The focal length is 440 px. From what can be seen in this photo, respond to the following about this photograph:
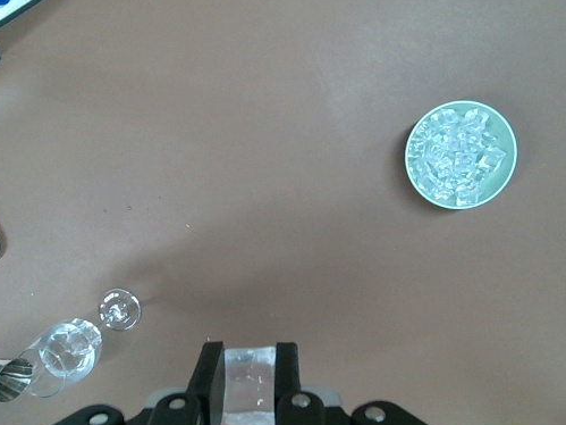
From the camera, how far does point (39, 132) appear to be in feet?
2.161

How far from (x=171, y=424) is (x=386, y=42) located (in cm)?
57.5

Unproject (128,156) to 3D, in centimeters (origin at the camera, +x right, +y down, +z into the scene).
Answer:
(-22.9, -8.4, 64.8)

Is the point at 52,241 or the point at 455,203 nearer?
the point at 455,203

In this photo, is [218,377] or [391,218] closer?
[218,377]

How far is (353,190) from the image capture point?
618 millimetres

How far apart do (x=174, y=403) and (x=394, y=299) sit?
55.8 centimetres

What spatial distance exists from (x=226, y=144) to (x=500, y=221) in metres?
0.396

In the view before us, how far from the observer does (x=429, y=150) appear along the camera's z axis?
57.0 cm

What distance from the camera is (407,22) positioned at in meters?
0.575

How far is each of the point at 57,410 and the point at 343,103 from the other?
679mm

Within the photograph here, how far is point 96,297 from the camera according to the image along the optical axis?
0.690m

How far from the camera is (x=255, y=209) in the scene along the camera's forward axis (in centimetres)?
63.9

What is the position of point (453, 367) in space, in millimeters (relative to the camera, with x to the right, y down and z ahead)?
(248, 225, 641)

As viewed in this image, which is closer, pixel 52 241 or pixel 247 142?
pixel 247 142

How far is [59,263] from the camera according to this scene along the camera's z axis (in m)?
0.688

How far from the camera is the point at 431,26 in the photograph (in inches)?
22.56

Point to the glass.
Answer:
(69, 349)
